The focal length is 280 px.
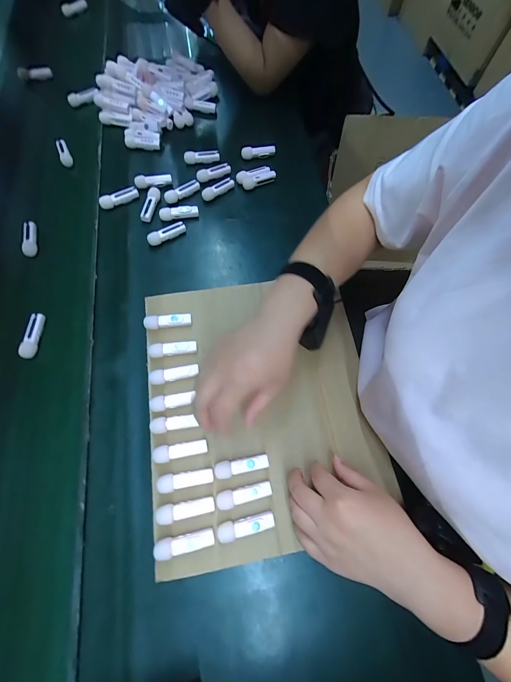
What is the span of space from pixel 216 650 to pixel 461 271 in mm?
433

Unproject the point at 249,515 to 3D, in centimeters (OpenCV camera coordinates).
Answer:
(-0.7, 20.5, 33.0)

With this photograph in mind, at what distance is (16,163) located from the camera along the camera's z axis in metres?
0.52

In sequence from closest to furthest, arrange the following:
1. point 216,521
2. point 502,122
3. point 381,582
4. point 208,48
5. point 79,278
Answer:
point 502,122 → point 381,582 → point 216,521 → point 79,278 → point 208,48

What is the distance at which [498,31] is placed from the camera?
4.023ft

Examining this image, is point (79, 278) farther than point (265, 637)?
Yes

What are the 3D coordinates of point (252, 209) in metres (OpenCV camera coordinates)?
(-0.006, -0.237, 0.507)

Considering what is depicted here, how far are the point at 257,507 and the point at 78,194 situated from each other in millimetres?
591

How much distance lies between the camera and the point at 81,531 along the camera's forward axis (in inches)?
12.86

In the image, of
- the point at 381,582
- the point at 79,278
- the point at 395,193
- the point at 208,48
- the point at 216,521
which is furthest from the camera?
the point at 208,48

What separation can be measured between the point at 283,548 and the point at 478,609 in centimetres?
17.7

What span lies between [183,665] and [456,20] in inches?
87.40

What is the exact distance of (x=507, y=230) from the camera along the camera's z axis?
0.630 ft

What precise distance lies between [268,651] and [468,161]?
0.49 metres

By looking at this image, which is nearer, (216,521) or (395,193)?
(395,193)

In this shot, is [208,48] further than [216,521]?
Yes

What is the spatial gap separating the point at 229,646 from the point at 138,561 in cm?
12.9

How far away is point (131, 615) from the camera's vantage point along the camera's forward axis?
0.30m

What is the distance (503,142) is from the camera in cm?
18.5

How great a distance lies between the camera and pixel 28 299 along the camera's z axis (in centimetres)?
43.6

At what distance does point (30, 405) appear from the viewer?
15.26 inches

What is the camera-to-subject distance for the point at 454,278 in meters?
0.23

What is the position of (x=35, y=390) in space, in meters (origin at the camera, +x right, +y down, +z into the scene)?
(-0.309, 0.070, 0.394)
